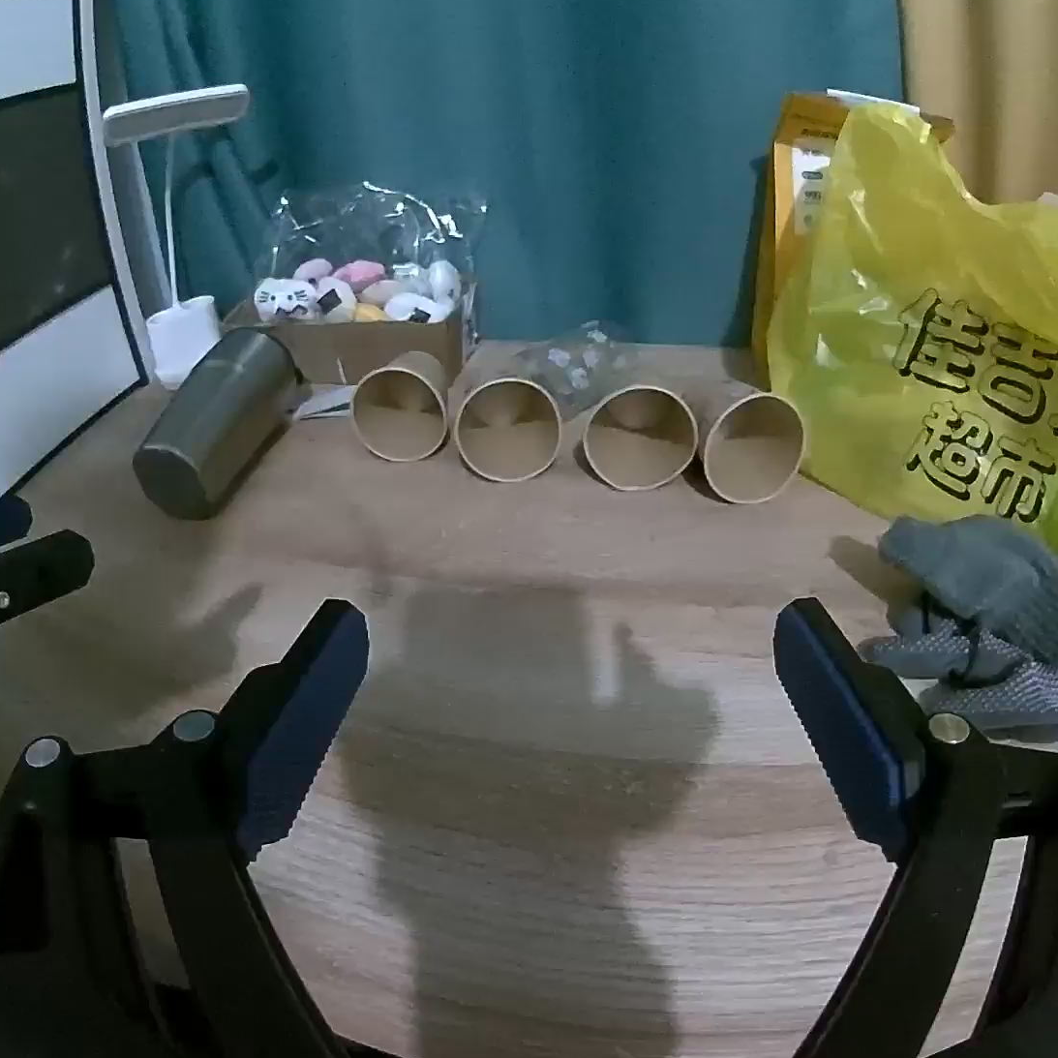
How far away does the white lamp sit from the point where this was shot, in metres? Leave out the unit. 0.555
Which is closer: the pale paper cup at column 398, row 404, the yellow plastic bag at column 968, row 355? yellow plastic bag
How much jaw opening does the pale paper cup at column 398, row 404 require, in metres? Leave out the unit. 0.070
